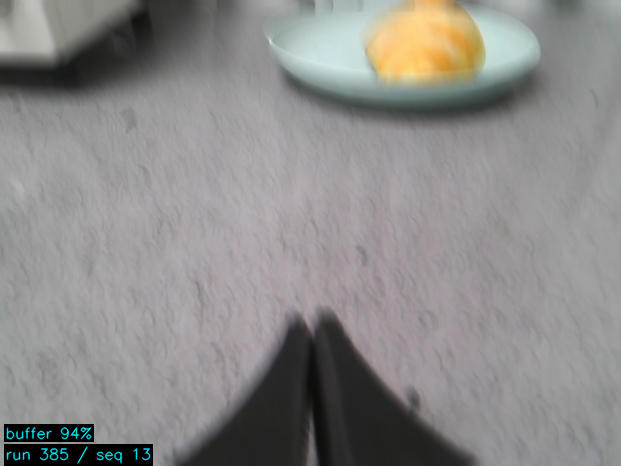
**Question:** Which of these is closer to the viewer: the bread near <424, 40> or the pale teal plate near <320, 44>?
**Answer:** Looks like the bread.

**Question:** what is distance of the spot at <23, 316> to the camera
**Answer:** The spot at <23, 316> sits about 6.9 in away.

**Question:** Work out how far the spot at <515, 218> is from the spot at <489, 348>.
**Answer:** Around 3.2 in, point to point.

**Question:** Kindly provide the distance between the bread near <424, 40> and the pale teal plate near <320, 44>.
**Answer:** I'd say 5.1 in.

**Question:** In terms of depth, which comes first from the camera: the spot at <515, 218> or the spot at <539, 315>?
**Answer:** The spot at <539, 315>, by the look of it.

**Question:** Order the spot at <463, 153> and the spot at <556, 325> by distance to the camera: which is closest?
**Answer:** The spot at <556, 325> is closest.

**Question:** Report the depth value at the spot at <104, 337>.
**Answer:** 6.6 in, roughly.

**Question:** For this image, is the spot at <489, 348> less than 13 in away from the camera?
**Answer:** Yes

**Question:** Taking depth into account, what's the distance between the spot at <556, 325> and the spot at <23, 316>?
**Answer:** Around 7.7 in, point to point.

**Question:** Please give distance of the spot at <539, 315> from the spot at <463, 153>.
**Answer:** I'd say 4.7 in.

